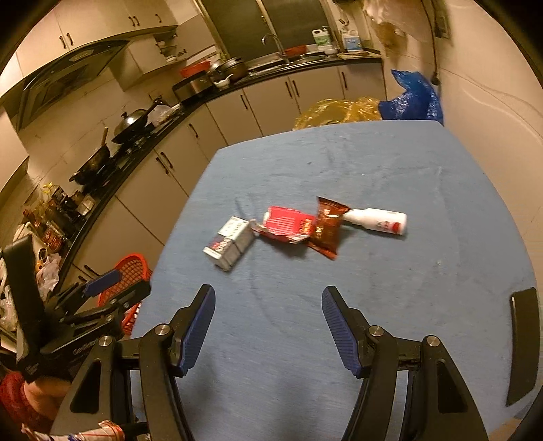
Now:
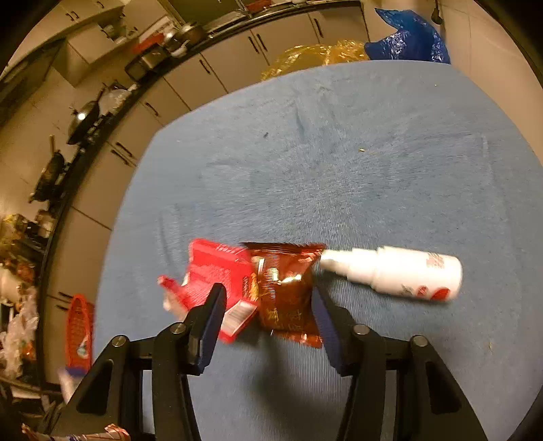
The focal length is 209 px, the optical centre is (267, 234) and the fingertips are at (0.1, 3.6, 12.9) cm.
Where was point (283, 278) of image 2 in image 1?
[330, 214]
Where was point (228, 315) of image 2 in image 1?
[293, 236]
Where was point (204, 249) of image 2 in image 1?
[279, 209]
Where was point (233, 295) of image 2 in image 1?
[295, 230]
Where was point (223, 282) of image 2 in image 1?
[290, 224]
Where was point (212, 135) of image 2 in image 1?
[272, 158]
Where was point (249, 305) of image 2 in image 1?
[303, 233]
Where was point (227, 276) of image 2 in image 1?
[292, 221]
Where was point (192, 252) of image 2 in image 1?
[270, 212]
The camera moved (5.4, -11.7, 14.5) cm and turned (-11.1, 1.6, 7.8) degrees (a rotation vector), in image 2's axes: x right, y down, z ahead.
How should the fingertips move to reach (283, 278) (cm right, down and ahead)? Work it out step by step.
In image 1: (330, 214)
Lens distortion: small
Without the rotation = (330, 214) rotated by (11.1, -1.6, -7.8) degrees = (320, 164)
Shift in y = 164 - 278 = -114 px
Pixels from centre = 164 - 234 = -70 px
Depth = (focal length * move down - pixels from centre * move ahead) / shift = (209 * (-11.7) - (-70) * 14.5) / (-114) = (-2445.3 - (-1015)) / (-114) = -1430.3 / (-114) = 12.5 cm
Right of the camera = (x - centre x) * depth / focal length = (283 - 267) * 12.5 / 209 = 1.0 cm
Down from the camera = (y - centre y) * depth / focal length = (278 - 234) * 12.5 / 209 = 2.6 cm
From the fingertips = (right, down, depth) - fingertips = (1.0, 2.6, 12.5) - (0.1, 3.6, 12.9) = (0.9, -1.0, -0.4) cm
Would closing now pinch that exact spot? maybe
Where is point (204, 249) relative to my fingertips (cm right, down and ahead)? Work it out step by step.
In image 1: (279, 209)
Lens distortion: small
Without the rotation = (279, 209) rotated by (11.1, -1.6, -7.8) degrees = (267, 165)
Shift in y = 165 - 249 = -84 px
Pixels from centre = 165 - 234 = -69 px
Depth = (focal length * move down - pixels from centre * move ahead) / shift = (209 * (-11.7) - (-69) * 14.5) / (-84) = (-2445.3 - (-1000.5)) / (-84) = -1444.8 / (-84) = 17.2 cm
Right of the camera: about -5.4 cm
Down from the camera: about 1.4 cm
From the fingertips = (right, down, depth) - fingertips = (-5.4, 1.4, 17.2) - (0.1, 3.6, 12.9) = (-5.5, -2.2, 4.3) cm
Would closing now pinch that exact spot? no
